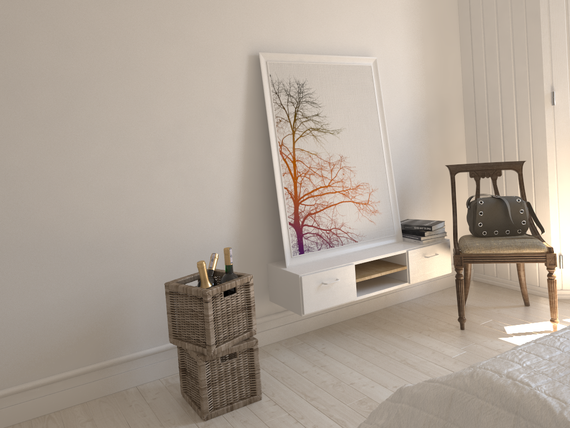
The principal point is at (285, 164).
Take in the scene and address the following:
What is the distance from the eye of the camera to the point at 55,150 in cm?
217

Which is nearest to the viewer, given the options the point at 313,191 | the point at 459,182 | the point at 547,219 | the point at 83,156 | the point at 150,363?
the point at 83,156

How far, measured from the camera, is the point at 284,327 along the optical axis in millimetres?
2776

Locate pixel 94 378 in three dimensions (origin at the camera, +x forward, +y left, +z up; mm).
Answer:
(2249, 873, -980)

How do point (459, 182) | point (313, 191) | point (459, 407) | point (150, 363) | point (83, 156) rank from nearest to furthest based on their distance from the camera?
point (459, 407)
point (83, 156)
point (150, 363)
point (313, 191)
point (459, 182)

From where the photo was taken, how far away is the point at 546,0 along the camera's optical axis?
305cm

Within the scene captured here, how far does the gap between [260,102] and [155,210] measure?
2.67 feet

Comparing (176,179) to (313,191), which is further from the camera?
(313,191)

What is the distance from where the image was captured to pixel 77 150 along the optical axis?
2.22m

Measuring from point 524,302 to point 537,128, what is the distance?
3.59ft

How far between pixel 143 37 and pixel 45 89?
52 centimetres

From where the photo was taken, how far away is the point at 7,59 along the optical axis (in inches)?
81.8

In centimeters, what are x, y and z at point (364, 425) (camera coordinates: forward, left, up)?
(140, -23, -74)

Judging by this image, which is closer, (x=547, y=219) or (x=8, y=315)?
(x=8, y=315)

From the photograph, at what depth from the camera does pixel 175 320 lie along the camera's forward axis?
212cm

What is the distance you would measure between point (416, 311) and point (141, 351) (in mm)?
1673

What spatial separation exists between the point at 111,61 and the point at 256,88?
772 mm

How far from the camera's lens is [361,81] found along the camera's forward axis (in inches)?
120

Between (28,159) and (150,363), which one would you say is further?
(150,363)

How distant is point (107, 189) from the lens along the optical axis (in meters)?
2.29

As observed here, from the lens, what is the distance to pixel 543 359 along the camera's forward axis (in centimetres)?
126

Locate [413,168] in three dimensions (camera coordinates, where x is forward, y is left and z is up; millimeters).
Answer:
(3326, -873, -24)

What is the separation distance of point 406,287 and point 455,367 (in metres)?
0.98
